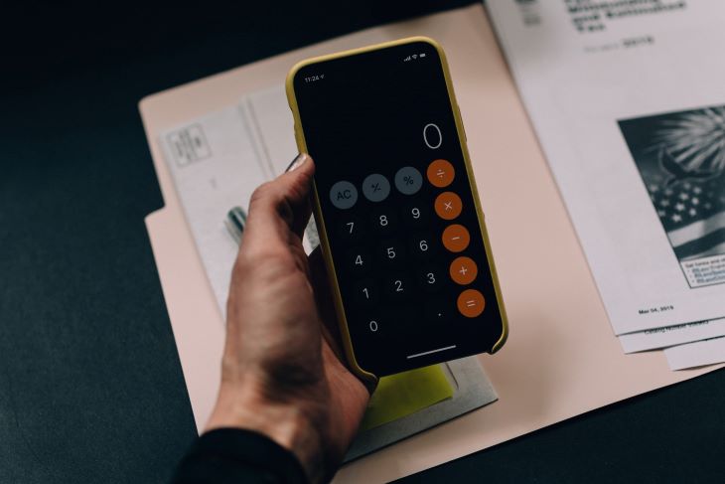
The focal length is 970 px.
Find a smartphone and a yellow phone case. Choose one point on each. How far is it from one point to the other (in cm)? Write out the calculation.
Smartphone: pixel (396, 207), depth ≈ 43.9 cm
Yellow phone case: pixel (318, 209), depth ≈ 43.3 cm
Gap across the image ≈ 3.5 cm
Depth gap = 43.9 - 43.3 = 0.6 cm
Distance = sqrt(gap across the image^2 + depth gap^2) = sqrt(3.5^2 + 0.6^2) = 3.6 cm
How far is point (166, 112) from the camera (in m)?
0.54
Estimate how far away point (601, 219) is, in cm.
49.3
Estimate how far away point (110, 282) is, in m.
0.51
